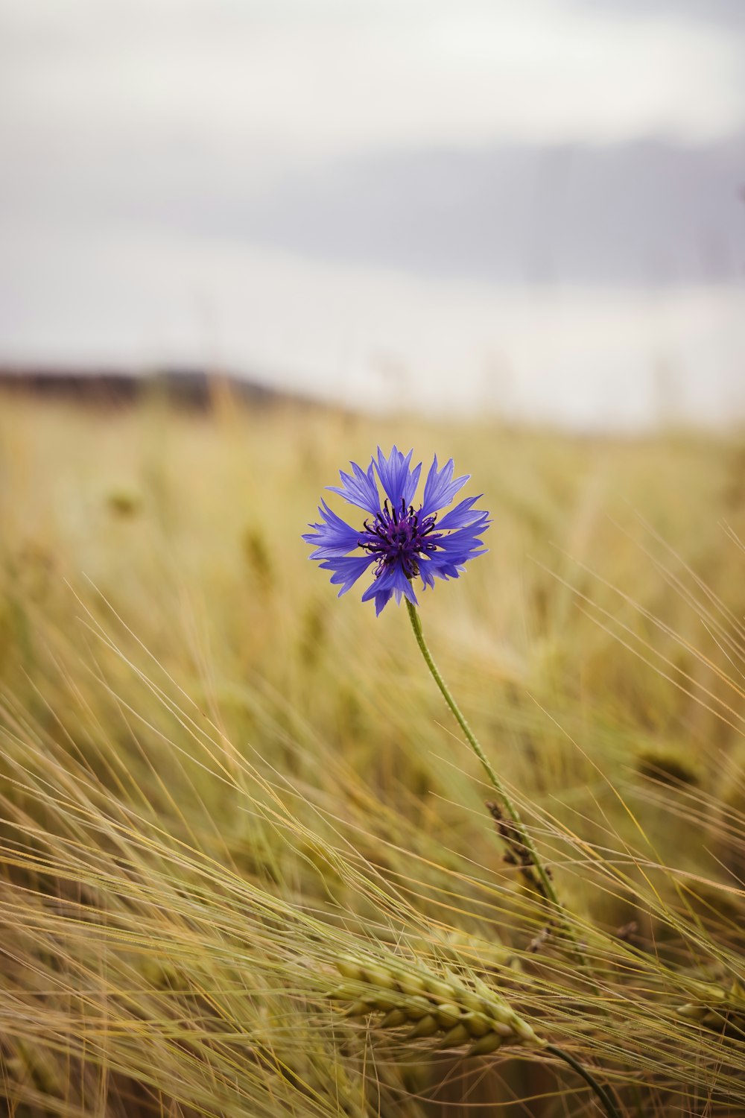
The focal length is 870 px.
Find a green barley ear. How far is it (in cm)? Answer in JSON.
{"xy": [431, 1004], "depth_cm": 18.3}
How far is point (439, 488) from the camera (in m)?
0.21
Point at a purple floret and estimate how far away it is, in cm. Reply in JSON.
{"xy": [398, 529], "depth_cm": 20.2}
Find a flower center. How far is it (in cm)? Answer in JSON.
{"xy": [398, 538], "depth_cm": 20.2}
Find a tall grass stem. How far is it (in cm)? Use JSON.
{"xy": [494, 784], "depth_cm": 19.6}
